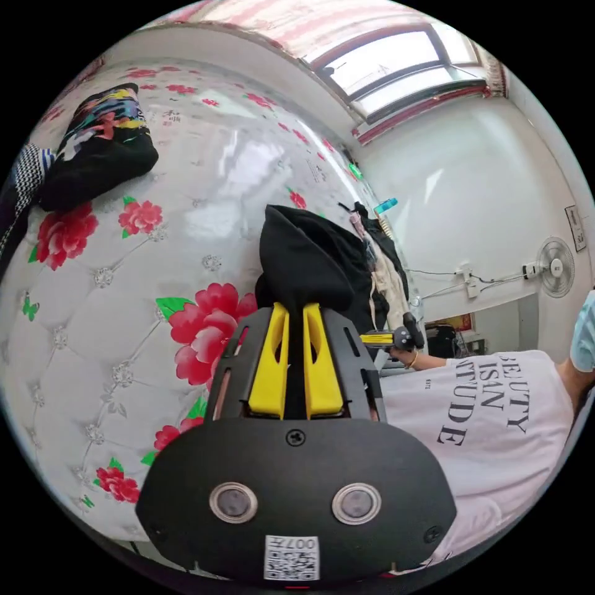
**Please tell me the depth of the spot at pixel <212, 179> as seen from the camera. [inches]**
12.5 inches

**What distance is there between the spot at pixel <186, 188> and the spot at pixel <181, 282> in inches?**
8.3 inches

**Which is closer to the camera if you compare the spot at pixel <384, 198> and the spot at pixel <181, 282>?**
The spot at pixel <181, 282>

